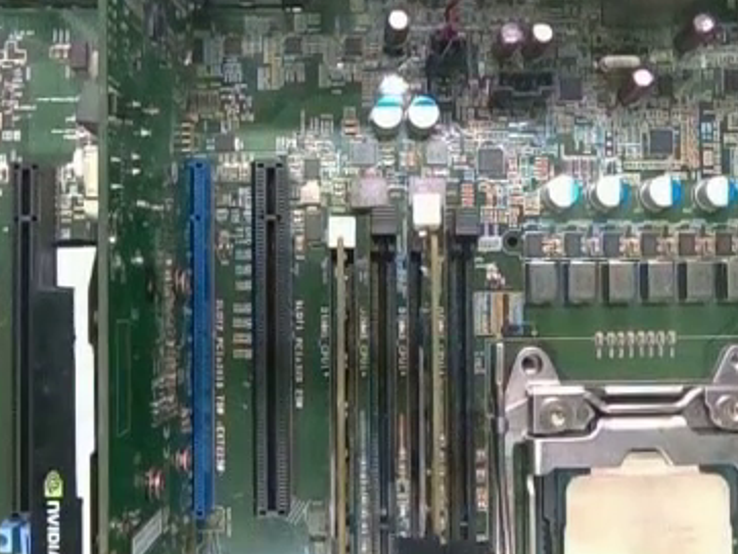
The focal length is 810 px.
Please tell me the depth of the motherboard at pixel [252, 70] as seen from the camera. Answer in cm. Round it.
21 cm
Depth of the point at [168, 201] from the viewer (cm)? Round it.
18 cm
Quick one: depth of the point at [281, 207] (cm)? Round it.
21 cm
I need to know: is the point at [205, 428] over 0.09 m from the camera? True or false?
true
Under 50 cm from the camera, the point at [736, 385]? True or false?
true
